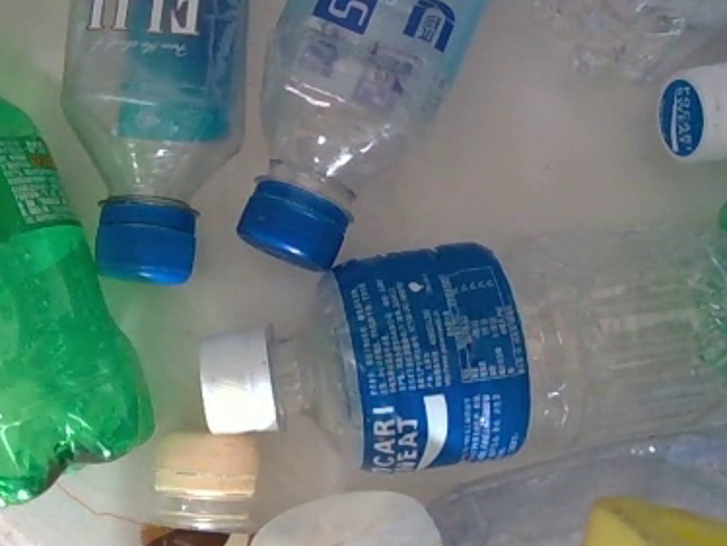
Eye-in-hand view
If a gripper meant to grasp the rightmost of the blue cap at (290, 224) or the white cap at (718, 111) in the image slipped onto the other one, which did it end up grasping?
The blue cap
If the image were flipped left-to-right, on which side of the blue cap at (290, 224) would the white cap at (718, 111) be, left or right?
Left
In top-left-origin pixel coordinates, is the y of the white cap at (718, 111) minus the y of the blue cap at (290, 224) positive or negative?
Negative
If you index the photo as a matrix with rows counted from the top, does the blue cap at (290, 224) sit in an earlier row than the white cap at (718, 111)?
No
